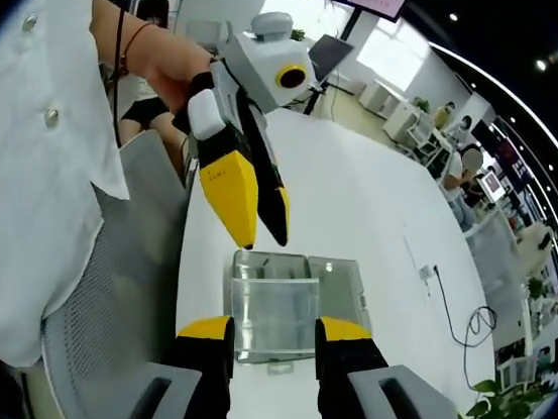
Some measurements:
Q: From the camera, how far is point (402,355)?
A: Looks like 0.318 m.
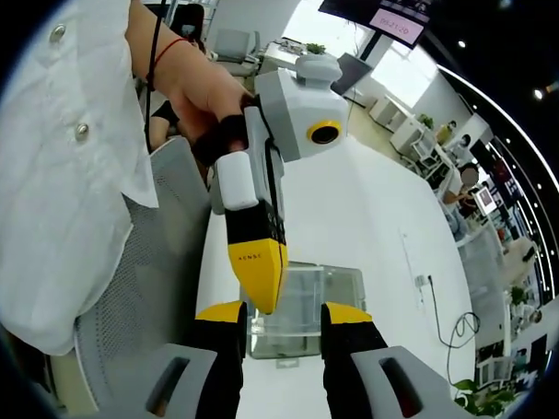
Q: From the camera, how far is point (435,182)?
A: Looks like 2.849 m.
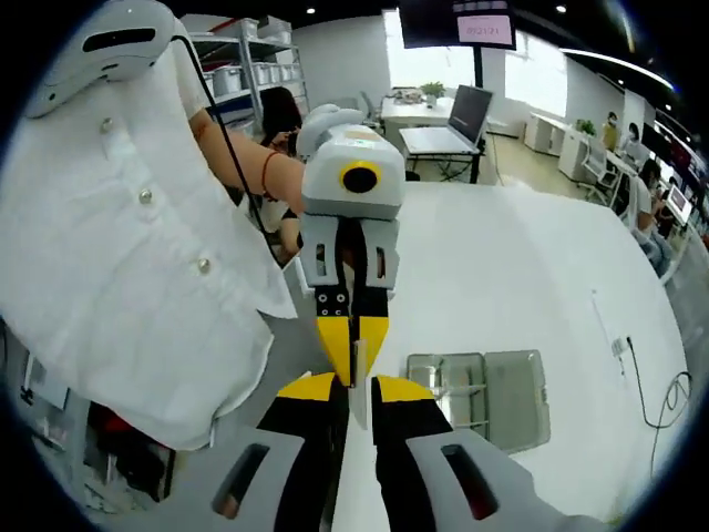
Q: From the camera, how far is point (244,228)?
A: Looks like 0.250 m.
